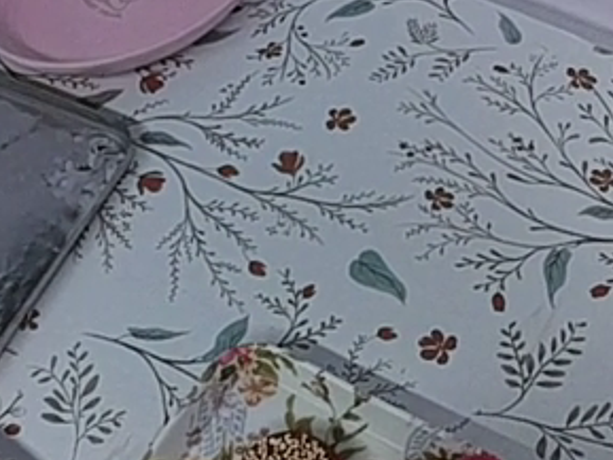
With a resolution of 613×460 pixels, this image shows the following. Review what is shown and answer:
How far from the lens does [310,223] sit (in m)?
0.36

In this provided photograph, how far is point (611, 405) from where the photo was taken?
0.29 metres

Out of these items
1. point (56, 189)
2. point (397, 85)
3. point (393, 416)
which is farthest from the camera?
point (397, 85)

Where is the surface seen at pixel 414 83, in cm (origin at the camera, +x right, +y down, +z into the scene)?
(6.1, -8.4, 40.4)

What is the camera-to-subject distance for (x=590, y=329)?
0.31 meters

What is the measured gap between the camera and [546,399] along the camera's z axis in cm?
29.7

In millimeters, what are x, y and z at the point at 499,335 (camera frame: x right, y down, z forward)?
(86, 48, 316)

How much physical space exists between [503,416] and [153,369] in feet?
0.51

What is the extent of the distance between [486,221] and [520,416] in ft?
0.33

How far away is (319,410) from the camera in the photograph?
30.0 centimetres

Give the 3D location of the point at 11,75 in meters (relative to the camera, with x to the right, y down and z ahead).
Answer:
(-0.189, -0.094, 0.428)

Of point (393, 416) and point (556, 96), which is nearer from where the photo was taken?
point (393, 416)

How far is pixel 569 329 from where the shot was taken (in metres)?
0.31

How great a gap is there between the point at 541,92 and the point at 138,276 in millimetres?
244

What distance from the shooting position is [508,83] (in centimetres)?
40.0

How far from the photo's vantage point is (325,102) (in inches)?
15.72

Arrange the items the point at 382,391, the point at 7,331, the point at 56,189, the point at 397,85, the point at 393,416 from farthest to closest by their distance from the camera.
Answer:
the point at 397,85 > the point at 56,189 > the point at 7,331 > the point at 382,391 > the point at 393,416

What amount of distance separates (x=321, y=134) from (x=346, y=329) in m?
0.12

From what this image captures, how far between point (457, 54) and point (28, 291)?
10.83 inches

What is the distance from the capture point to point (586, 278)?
0.33 m

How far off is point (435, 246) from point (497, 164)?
6.2 cm
